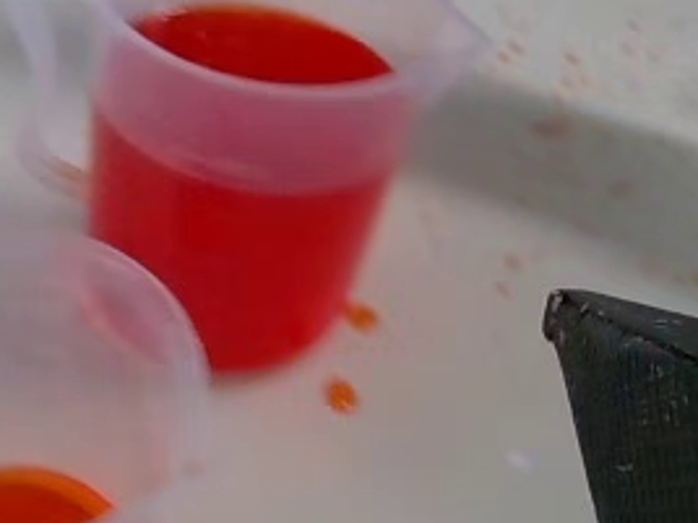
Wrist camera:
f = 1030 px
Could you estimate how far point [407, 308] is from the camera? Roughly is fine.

about 34 centimetres

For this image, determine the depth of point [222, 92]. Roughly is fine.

about 24 centimetres

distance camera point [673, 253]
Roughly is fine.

about 39 centimetres

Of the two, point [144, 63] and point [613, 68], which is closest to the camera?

point [144, 63]

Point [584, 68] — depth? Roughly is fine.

about 46 centimetres

